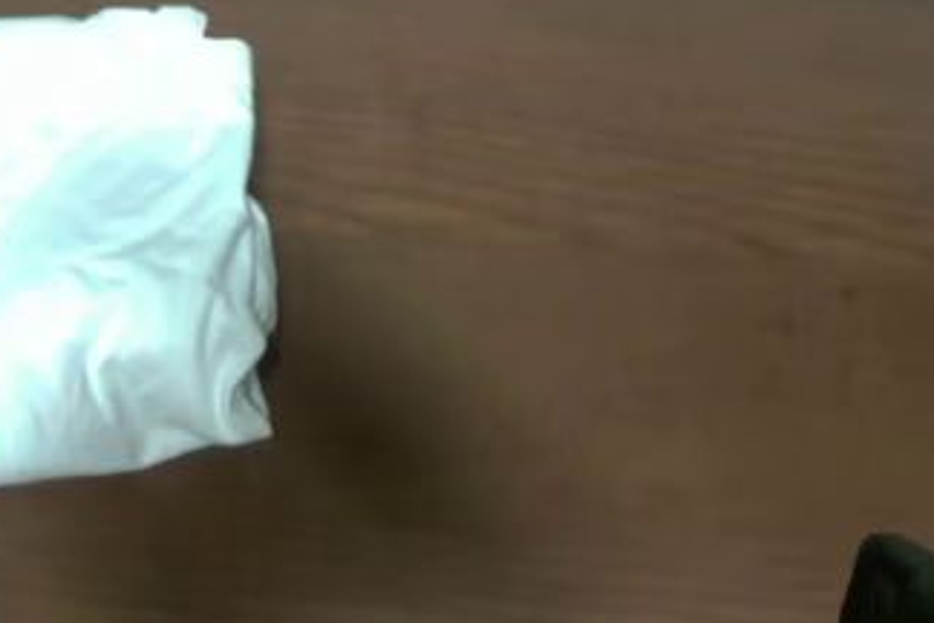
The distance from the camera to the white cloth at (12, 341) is 302 millimeters.
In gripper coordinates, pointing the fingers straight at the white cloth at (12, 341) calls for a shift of 119 millimeters left and 85 millimeters down.
